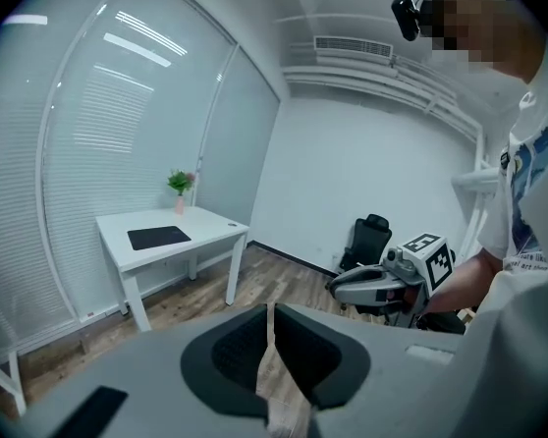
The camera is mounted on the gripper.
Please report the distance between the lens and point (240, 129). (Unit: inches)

60 in from the camera.

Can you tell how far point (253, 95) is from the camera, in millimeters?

Roughly 1502 mm from the viewpoint.

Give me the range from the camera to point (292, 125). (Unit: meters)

Close to 2.18 m.

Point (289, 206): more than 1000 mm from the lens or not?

yes

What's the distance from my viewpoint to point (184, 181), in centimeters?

It's about 89 cm away.

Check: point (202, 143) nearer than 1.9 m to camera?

yes

